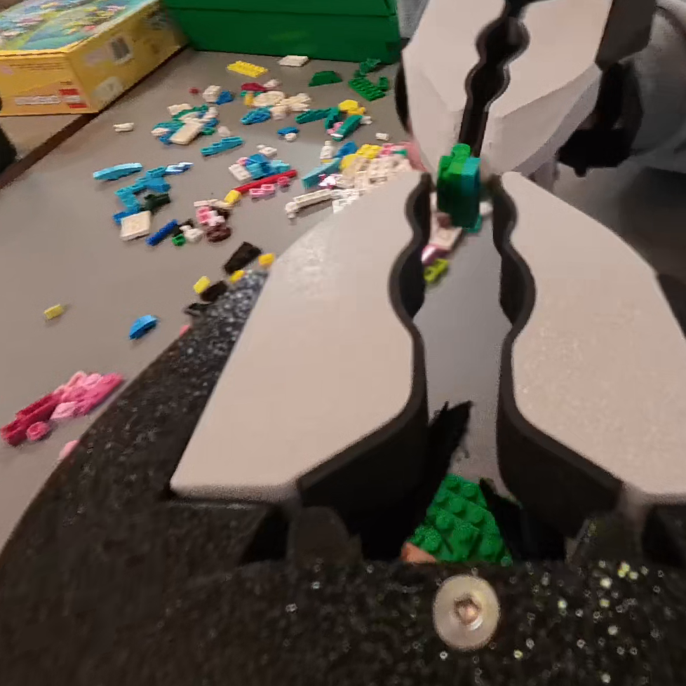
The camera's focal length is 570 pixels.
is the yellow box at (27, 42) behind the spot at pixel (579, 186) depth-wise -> Yes
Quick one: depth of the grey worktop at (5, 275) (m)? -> 0.410
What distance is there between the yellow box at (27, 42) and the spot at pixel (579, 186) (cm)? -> 53.5
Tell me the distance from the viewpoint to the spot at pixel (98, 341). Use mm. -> 347
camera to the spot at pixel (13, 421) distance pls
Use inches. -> 12.3
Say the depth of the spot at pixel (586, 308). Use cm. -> 8.3
